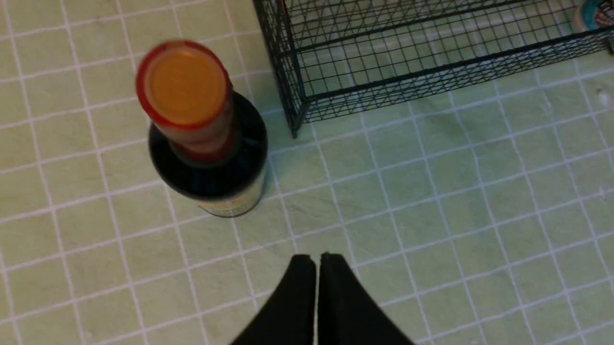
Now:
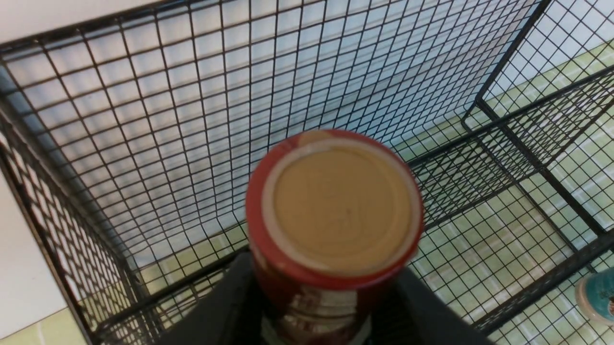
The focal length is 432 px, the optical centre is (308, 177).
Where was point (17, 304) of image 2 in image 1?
out of view
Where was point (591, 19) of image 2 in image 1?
out of view
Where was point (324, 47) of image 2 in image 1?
out of view
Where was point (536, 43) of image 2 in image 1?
out of view
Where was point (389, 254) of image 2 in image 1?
on the gripper
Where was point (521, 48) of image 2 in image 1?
out of view
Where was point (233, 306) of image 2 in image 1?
on the gripper
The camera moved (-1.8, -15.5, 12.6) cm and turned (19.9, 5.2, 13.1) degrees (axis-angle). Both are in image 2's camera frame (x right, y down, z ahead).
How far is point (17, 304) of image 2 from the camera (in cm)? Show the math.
In image 1: out of view, so can't triangulate
Estimated depth: about 28.5 cm
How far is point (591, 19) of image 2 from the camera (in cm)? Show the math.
In image 1: out of view, so can't triangulate
Estimated depth: about 44.9 cm
